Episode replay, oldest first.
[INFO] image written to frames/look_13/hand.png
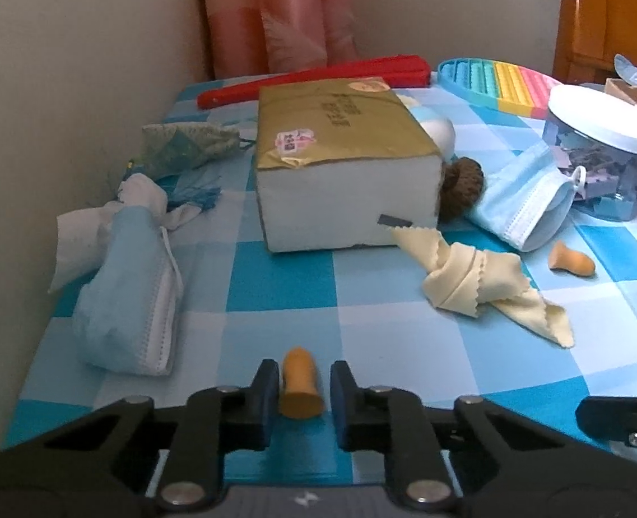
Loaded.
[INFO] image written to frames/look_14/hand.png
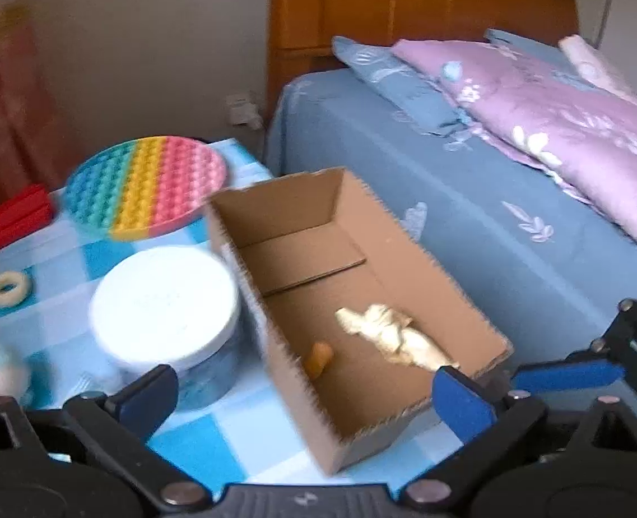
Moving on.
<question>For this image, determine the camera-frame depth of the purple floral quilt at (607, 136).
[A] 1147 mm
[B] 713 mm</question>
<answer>B</answer>
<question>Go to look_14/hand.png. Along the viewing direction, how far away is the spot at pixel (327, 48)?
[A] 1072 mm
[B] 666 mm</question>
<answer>A</answer>
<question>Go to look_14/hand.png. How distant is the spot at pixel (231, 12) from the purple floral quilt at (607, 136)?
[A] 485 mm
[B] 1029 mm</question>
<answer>B</answer>
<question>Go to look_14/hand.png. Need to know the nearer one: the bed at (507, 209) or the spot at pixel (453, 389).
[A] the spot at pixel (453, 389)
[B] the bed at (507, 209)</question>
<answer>A</answer>
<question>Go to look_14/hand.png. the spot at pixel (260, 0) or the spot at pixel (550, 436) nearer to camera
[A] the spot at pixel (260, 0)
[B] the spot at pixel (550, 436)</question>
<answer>B</answer>
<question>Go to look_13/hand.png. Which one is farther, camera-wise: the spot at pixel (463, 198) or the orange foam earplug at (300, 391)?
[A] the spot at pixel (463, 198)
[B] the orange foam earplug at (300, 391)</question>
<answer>A</answer>
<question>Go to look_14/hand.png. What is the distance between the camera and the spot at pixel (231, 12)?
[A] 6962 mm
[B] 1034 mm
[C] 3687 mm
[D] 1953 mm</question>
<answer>B</answer>
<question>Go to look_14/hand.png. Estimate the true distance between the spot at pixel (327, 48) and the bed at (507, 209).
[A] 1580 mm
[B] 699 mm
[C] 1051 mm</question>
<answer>B</answer>
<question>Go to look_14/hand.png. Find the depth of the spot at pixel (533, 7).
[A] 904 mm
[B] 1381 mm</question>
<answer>B</answer>
